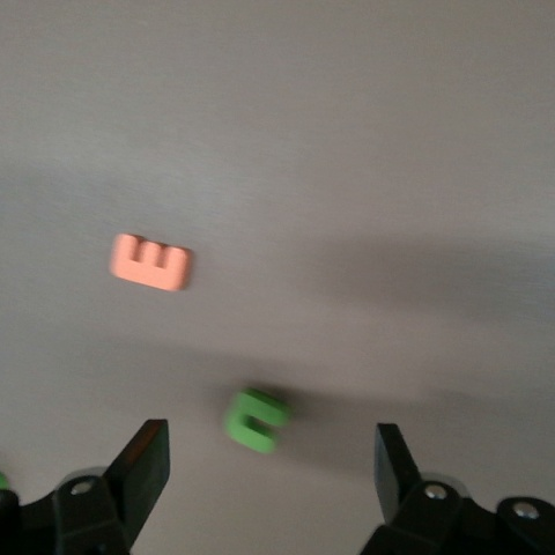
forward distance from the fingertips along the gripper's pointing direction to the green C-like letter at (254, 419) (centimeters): 5
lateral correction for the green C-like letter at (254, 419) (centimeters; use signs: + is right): -1
